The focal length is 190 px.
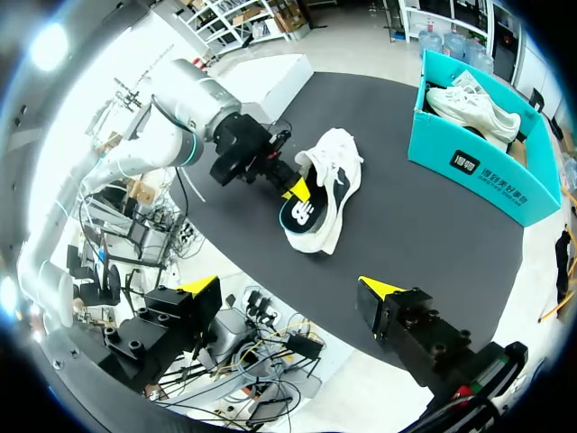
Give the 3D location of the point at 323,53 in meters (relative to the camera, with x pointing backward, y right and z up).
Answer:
(-1.829, 0.437, 2.089)

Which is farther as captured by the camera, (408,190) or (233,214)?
(233,214)

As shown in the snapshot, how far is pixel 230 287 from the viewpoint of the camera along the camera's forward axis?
133.3 cm

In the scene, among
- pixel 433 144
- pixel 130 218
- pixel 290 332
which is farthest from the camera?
pixel 130 218

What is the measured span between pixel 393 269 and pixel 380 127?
342 millimetres

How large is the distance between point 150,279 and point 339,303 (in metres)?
2.49

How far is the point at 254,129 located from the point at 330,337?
41.48 inches

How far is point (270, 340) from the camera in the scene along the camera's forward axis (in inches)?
37.04

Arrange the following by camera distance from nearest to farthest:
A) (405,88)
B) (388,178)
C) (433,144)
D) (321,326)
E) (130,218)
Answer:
1. (433,144)
2. (321,326)
3. (388,178)
4. (405,88)
5. (130,218)

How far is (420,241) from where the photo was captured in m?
0.31

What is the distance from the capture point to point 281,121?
0.55 m

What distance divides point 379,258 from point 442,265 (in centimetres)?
14.1

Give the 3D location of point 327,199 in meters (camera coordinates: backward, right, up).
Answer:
(-0.344, 0.069, 0.024)

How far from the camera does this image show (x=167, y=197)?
1.89 metres

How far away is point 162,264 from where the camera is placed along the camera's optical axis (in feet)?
5.52

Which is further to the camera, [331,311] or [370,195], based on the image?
[370,195]

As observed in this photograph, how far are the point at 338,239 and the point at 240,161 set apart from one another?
25.0 cm

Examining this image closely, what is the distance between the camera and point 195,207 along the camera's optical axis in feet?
1.97

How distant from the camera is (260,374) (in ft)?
2.72

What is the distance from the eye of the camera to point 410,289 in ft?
0.97

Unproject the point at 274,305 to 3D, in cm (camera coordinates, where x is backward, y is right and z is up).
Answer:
(-103.7, -9.1, -54.8)

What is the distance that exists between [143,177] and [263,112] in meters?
3.58

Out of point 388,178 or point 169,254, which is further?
point 169,254
